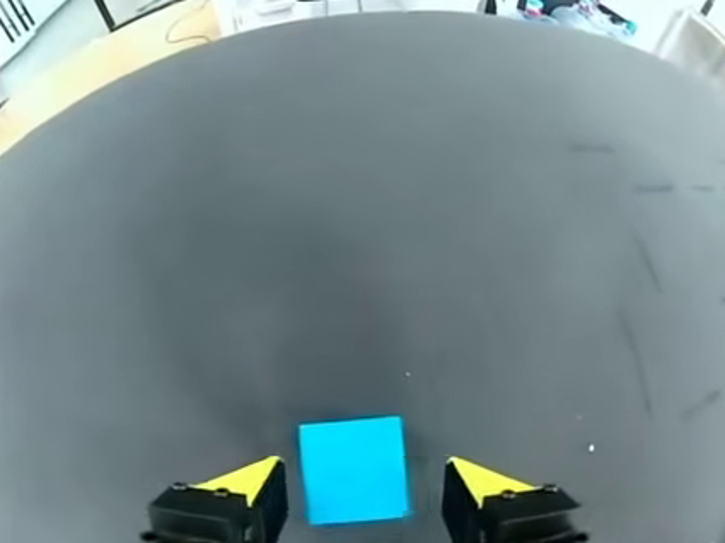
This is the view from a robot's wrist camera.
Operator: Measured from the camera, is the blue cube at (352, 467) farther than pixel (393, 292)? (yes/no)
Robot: no
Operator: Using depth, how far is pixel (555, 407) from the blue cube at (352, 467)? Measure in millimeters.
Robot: 87
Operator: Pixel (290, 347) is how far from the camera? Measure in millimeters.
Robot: 132
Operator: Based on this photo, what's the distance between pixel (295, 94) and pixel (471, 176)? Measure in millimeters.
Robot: 113
